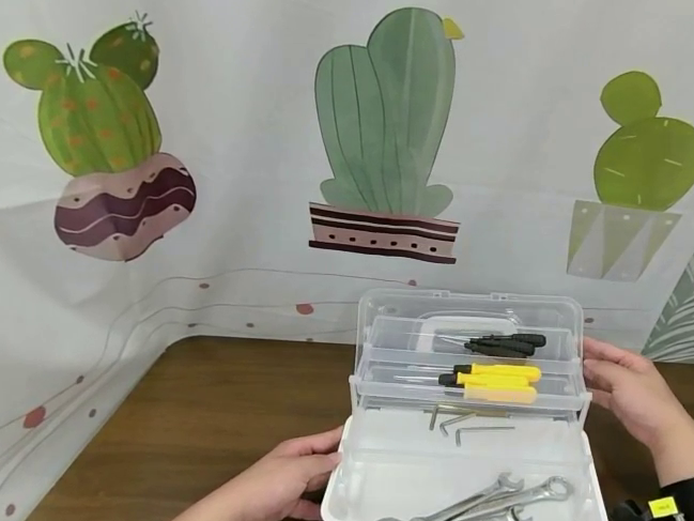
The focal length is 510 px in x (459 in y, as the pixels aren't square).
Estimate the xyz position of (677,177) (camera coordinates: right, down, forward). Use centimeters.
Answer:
(36.9, -10.6, 52.7)

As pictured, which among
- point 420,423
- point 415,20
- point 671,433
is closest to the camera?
point 671,433

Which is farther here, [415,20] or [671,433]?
[415,20]

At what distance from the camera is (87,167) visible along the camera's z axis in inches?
23.26

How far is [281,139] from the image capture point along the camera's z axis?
2.028 ft

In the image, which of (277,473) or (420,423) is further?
(420,423)

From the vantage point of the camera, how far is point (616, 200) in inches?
22.07

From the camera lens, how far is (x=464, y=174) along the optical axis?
58.9cm

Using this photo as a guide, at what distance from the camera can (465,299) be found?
2.024ft

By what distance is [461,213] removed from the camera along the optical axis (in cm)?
61.9

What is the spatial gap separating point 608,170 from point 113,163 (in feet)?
1.731

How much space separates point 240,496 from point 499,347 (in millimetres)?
299

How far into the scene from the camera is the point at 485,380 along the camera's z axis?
493 millimetres

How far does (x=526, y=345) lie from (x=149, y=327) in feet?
1.746

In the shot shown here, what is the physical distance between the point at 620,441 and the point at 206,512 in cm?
47.8

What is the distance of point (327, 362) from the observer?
2.514 feet

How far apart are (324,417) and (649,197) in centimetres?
50.3

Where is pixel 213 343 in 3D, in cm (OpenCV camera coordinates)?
(-19.9, 14.3, 83.0)

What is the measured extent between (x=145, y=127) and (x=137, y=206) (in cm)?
9.9

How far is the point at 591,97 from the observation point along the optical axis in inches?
20.01

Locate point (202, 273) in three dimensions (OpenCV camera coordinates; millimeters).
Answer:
(-190, 22, 747)

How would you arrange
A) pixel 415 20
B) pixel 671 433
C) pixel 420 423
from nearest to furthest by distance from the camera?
pixel 671 433 → pixel 415 20 → pixel 420 423
